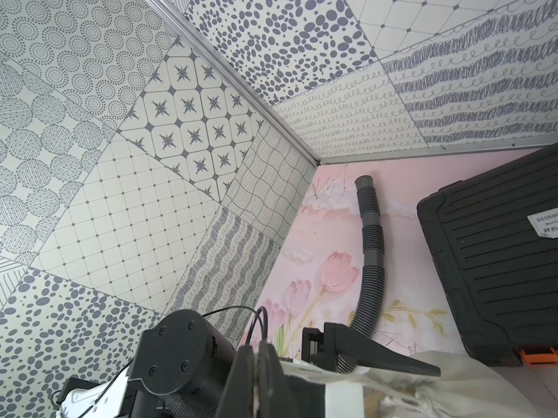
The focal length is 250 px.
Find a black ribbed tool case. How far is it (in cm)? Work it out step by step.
Position in the image: (527, 286)
Opposite edges: (514, 161), (514, 365)
Apparent size = 365 - 161 = 204 px
True size ≈ 29.3 cm
Depth = focal length × true size / apparent size = 250 × 29.3 / 204 = 35.9 cm
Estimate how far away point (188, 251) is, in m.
0.760
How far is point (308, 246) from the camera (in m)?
0.785
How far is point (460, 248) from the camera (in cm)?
41.4
